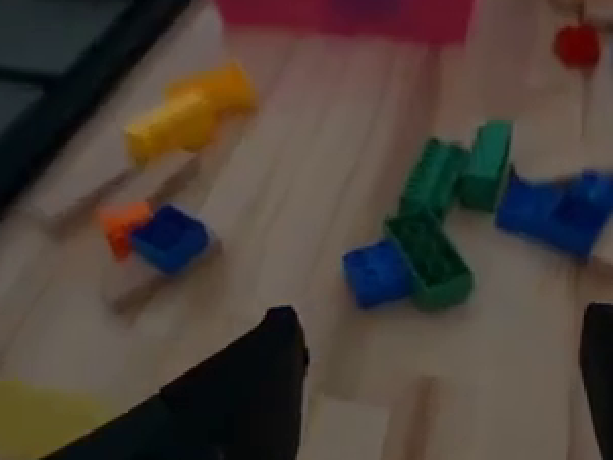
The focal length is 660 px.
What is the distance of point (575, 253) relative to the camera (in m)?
0.40

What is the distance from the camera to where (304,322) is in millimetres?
394

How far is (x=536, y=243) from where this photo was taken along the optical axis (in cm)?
41.5

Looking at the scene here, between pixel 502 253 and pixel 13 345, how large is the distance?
30.0 centimetres

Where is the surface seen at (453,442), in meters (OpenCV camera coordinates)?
(0.075, 0.109, 0.331)

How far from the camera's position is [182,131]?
1.647ft

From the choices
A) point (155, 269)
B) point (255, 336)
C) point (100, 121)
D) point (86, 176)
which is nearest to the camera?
point (255, 336)

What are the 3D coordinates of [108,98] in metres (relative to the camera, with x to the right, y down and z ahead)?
(-0.162, -0.109, 0.575)

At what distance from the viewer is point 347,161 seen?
0.49m

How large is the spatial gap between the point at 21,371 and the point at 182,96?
0.23 metres

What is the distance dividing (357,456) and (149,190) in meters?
0.24

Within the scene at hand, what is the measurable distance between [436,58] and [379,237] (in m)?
0.22

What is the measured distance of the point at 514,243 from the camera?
41.7cm

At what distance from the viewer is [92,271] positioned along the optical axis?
442 mm

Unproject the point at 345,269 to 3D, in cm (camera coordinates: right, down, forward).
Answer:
(2.4, 2.4, 40.2)

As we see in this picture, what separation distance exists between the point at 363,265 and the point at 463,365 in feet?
0.27

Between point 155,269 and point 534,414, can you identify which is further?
point 155,269

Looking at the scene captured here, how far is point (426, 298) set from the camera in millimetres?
375

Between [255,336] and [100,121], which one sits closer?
[255,336]

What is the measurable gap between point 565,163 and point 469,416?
20.0 cm

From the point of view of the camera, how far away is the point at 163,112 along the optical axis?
1.640 ft

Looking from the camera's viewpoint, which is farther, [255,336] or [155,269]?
[155,269]

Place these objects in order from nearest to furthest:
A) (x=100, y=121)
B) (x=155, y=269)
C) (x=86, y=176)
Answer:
(x=155, y=269)
(x=86, y=176)
(x=100, y=121)
